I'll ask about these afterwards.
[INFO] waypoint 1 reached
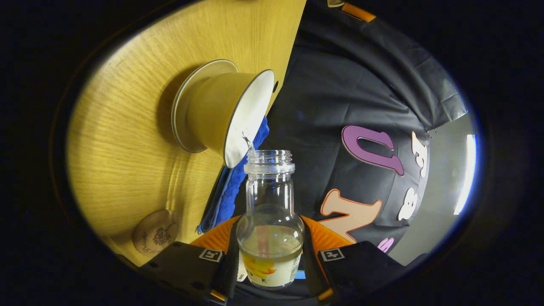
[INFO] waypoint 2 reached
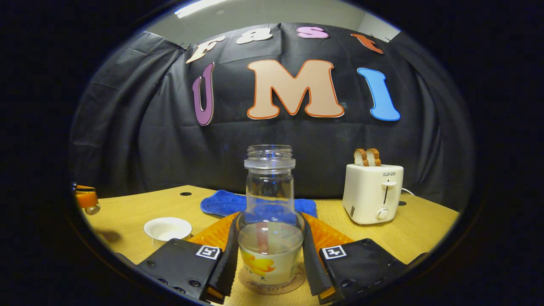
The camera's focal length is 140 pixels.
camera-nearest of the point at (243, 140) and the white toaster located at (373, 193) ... The white toaster located at (373, 193)
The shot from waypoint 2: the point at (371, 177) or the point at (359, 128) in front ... The point at (371, 177)
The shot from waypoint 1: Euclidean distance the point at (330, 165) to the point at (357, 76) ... 58.4 cm
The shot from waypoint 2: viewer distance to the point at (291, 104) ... 47.1 cm
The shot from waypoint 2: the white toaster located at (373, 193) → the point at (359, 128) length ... 30.4 cm
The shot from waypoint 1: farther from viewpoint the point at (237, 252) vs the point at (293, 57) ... The point at (293, 57)
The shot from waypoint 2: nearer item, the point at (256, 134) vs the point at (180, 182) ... The point at (256, 134)
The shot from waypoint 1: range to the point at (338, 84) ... 54.3 cm
